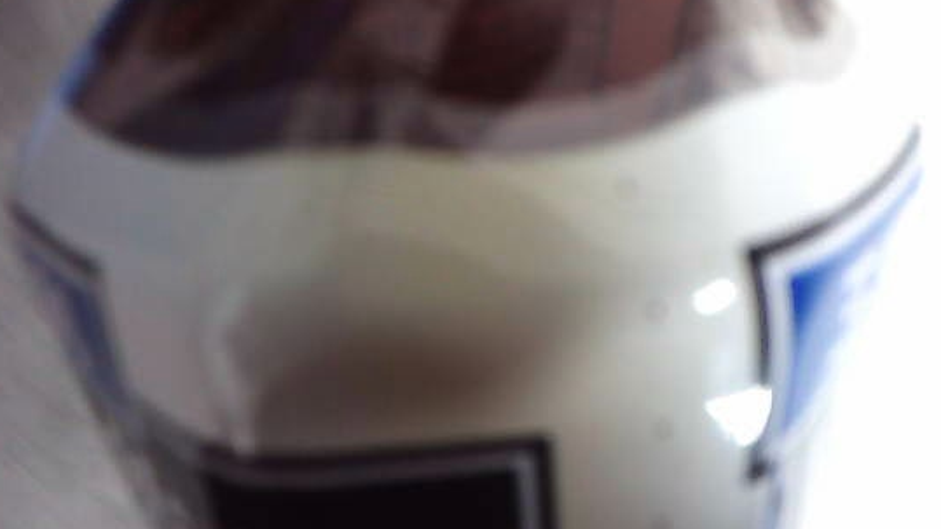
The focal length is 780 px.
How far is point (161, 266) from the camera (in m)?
0.232
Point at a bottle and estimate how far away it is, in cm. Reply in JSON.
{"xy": [453, 222], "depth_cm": 19.0}
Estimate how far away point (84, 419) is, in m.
0.247
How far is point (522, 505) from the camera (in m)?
0.147
